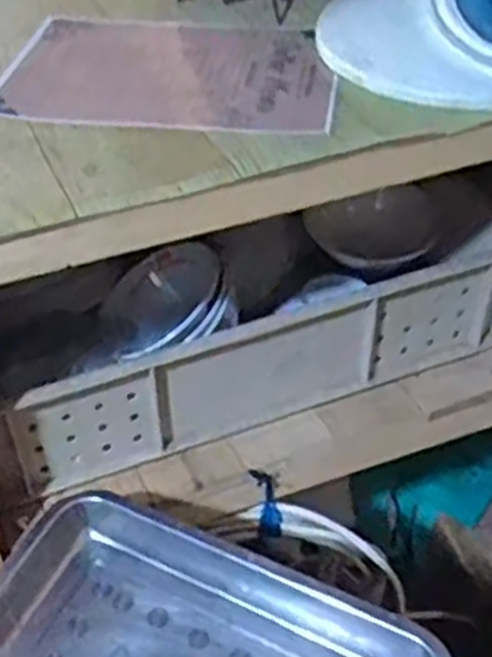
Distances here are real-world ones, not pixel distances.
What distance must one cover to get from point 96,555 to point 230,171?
343 millimetres

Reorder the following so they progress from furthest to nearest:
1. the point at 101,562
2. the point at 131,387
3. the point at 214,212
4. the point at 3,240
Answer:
1. the point at 131,387
2. the point at 101,562
3. the point at 214,212
4. the point at 3,240

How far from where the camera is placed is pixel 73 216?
1.994 feet

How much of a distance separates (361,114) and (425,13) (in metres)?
0.129

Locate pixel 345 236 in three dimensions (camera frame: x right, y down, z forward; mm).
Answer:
(125, -117, 1114)

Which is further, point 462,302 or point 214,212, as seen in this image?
point 462,302

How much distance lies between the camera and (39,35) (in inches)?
34.65

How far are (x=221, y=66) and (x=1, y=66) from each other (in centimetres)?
21.7

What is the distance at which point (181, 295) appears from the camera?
96.5 cm

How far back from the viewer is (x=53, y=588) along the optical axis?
27.28 inches

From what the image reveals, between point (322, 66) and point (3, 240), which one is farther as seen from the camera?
point (322, 66)

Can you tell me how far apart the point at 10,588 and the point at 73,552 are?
0.197 ft

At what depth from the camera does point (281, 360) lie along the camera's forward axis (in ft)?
2.912

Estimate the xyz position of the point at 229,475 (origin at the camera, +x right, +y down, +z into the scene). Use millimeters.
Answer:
(-18, 148, 851)

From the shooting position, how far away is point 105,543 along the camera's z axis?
2.375 ft

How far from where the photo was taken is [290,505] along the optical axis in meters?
0.896

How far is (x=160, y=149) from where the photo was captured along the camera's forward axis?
2.269ft

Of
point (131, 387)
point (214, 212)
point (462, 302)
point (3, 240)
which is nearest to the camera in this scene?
point (3, 240)

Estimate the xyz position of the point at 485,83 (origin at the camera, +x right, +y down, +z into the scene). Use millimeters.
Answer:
(194, -200, 724)

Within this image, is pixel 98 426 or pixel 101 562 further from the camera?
pixel 98 426

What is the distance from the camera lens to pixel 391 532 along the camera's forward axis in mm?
1354

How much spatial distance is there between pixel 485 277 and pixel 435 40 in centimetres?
26.5

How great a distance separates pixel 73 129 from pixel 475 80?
1.095ft
